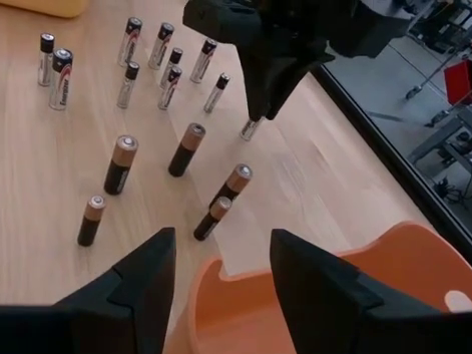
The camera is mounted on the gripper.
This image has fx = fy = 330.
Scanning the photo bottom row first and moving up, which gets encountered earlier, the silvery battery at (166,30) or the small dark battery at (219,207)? the small dark battery
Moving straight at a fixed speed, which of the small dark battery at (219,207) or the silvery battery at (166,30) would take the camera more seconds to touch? the silvery battery
